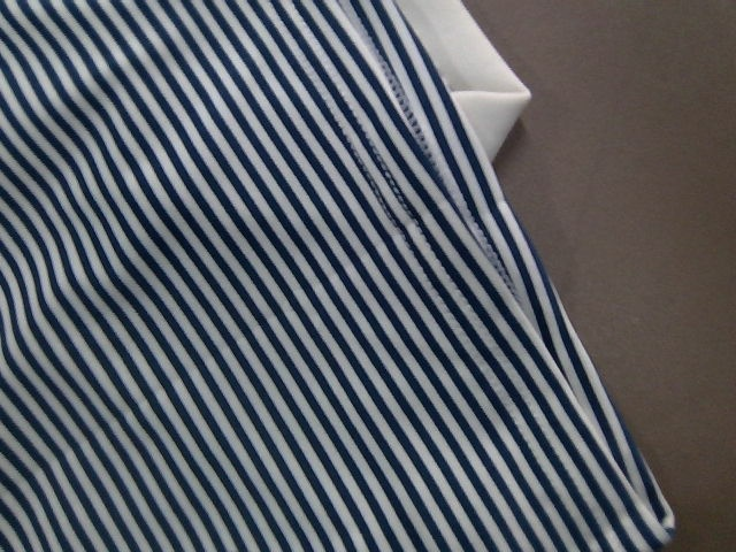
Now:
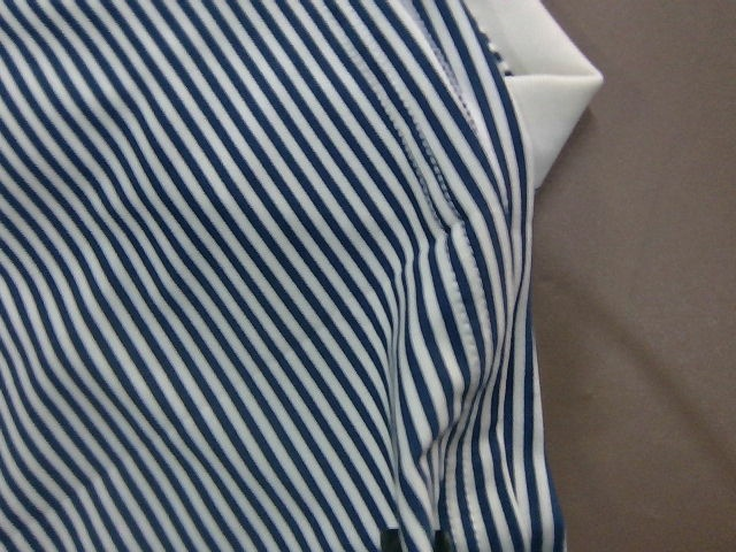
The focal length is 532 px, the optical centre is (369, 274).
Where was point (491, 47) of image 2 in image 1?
[435, 64]
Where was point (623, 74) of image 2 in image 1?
[554, 93]
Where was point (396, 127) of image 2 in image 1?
[344, 133]
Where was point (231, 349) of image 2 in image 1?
[185, 339]
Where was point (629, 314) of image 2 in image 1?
[556, 312]
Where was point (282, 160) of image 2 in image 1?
[237, 162]
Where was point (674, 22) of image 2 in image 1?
[599, 48]
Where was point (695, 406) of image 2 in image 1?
[615, 397]
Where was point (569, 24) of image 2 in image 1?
[506, 46]
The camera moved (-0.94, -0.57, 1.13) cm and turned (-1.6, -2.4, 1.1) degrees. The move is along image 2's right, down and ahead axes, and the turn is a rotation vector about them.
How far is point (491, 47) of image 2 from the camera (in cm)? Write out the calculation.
In image 1: (435, 64)
Lens distortion: small
Corrected for the turn = (435, 64) rotated by (1.6, 2.4, -1.1) degrees = (454, 44)
Parallax in x = 454 - 491 = -37 px
Pixels from centre = 454 - 369 = 85 px
Depth = (focal length * move right - pixels from centre * move ahead) / parallax = (532 * (-0.94) - 85 * 1.13) / (-37) = (-500.08 - 96.05) / (-37) = -596.13 / (-37) = 16.1 cm
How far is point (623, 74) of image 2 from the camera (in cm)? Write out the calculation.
In image 1: (554, 93)
Lens distortion: small
Corrected for the turn = (554, 93) rotated by (1.6, 2.4, -1.1) degrees = (578, 69)
Parallax in x = 578 - 623 = -45 px
Pixels from centre = 578 - 369 = 209 px
Depth = (focal length * move right - pixels from centre * move ahead) / parallax = (532 * (-0.94) - 209 * 1.13) / (-45) = (-500.08 - 236.17) / (-45) = -736.25 / (-45) = 16.4 cm
